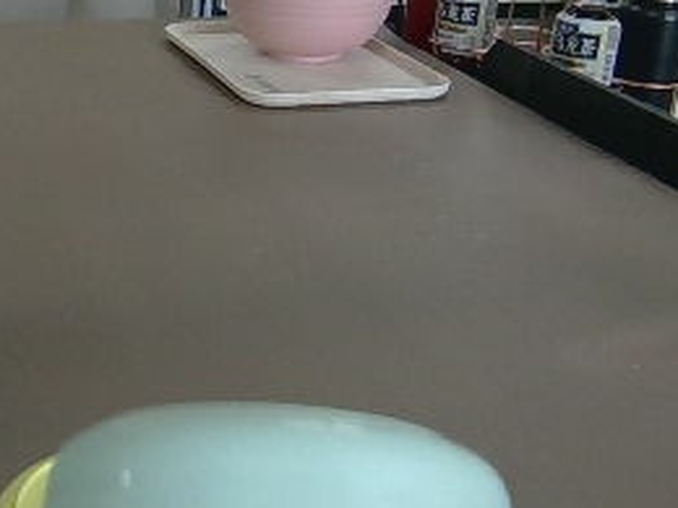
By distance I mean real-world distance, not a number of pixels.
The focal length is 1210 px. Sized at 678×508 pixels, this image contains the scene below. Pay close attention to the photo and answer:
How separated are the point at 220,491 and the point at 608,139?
0.988 meters

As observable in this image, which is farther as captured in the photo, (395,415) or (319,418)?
(395,415)

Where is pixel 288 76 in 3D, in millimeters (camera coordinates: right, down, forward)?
(-50, -178, 1210)

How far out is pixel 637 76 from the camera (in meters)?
1.269

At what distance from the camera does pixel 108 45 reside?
1.281 metres

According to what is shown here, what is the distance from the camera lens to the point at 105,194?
884mm

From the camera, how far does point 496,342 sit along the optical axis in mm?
725

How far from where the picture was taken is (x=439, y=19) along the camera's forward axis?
4.525ft

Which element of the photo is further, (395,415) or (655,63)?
(655,63)

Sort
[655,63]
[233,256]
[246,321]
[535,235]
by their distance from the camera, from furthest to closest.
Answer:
[655,63]
[535,235]
[233,256]
[246,321]

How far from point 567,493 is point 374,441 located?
47.2 centimetres

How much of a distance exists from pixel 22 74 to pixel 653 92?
2.090 ft

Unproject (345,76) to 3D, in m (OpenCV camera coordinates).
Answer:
(0.007, -0.179, 1.224)

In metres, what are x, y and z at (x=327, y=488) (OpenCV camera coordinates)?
(-0.001, 0.025, 0.132)

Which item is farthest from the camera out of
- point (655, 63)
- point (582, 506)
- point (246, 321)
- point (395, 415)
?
point (655, 63)

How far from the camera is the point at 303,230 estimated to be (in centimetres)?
85.1

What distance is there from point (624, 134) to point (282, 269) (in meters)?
0.406

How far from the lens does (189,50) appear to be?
4.157 ft

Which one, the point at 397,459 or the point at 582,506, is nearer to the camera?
the point at 397,459

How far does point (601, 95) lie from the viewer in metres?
1.098

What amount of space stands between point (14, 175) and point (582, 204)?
432mm

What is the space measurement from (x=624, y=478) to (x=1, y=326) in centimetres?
33.7

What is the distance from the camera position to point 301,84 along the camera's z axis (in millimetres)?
1183
